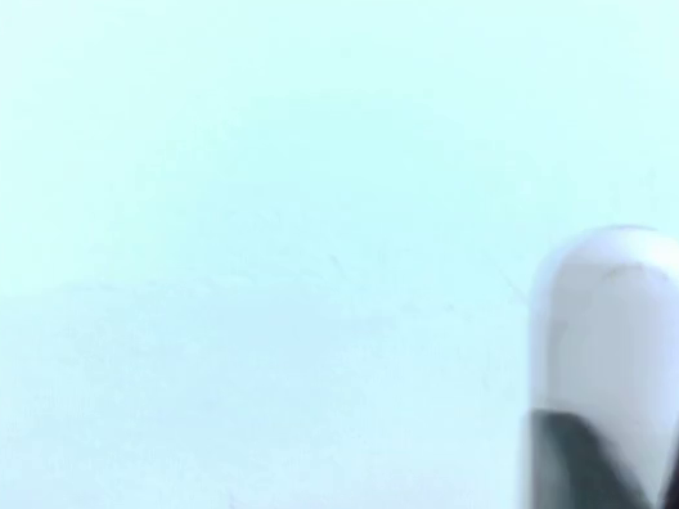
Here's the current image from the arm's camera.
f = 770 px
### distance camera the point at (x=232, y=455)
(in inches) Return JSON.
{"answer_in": 11.2}

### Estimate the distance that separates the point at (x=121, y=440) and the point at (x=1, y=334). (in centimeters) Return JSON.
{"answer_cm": 5.5}

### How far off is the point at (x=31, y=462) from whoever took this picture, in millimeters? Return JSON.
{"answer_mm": 263}

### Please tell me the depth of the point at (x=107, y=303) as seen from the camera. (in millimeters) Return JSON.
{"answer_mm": 267}

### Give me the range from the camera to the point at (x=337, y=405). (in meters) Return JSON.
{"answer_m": 0.296}

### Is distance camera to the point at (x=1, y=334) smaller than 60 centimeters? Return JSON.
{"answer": true}

